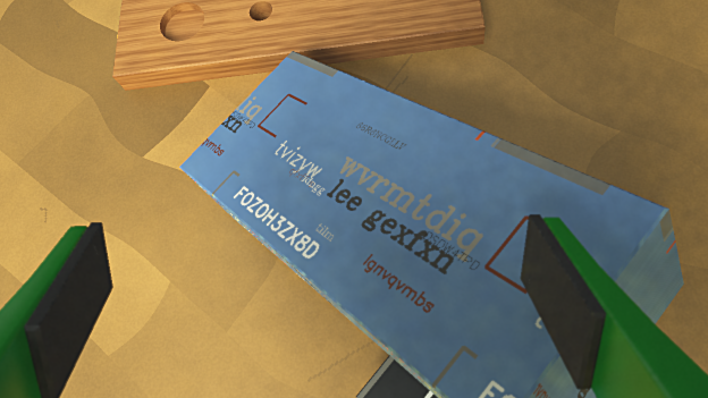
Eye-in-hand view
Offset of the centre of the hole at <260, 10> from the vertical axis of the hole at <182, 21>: 3.1 cm
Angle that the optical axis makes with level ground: 69°
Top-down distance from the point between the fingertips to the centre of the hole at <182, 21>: 13.4 cm
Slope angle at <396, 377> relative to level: 0°
